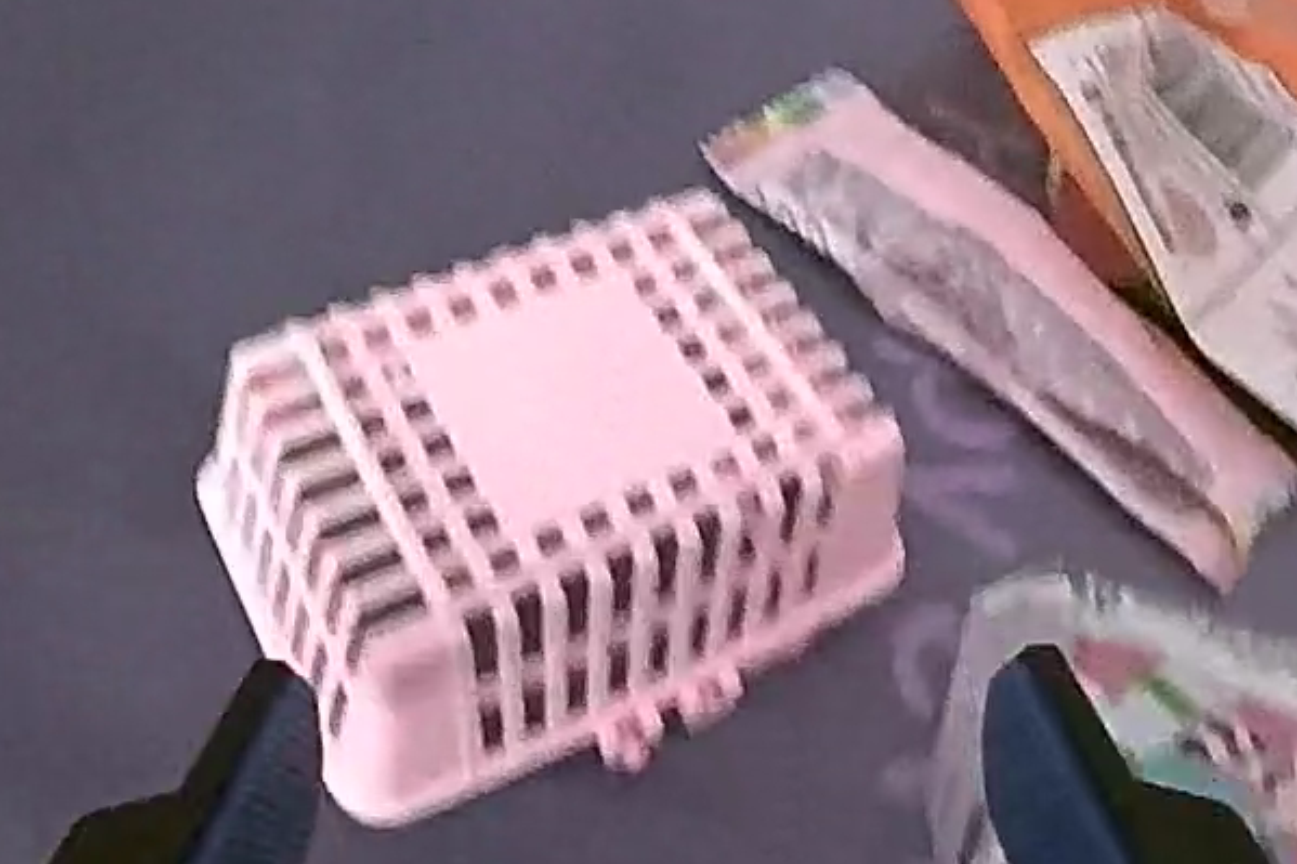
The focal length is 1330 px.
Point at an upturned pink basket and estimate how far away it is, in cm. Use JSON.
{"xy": [553, 477], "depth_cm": 14.9}
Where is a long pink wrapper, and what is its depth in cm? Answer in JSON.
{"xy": [986, 304], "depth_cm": 21.8}
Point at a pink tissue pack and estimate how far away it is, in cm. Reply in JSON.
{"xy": [1289, 791], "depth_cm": 17.1}
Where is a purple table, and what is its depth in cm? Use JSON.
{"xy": [11, 195], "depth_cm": 20.2}
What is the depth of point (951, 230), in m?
0.222
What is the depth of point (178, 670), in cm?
15.7
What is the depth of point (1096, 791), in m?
0.092
